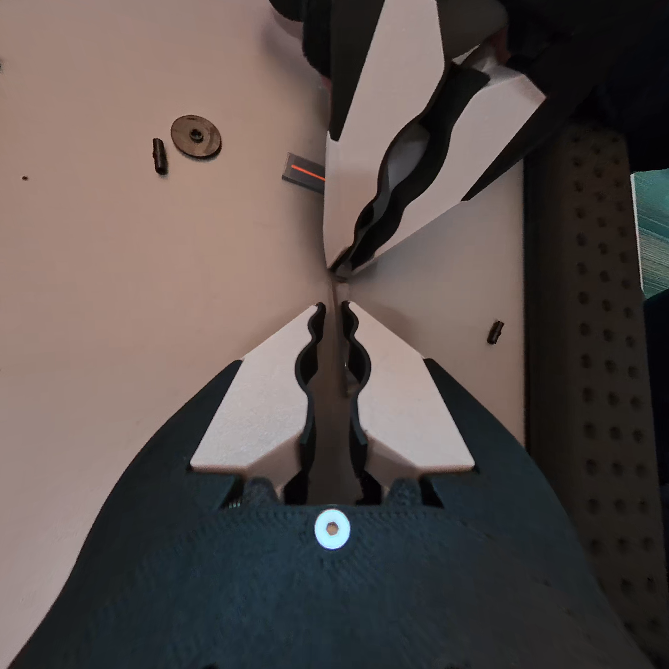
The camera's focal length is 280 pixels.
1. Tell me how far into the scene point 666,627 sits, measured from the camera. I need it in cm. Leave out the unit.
16.9
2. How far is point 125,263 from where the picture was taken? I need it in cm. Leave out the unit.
13.1
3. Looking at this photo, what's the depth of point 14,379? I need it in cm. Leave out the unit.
11.3
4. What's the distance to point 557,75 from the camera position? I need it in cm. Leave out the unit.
9.3
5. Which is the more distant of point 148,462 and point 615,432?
point 615,432
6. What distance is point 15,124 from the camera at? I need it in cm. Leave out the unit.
12.6
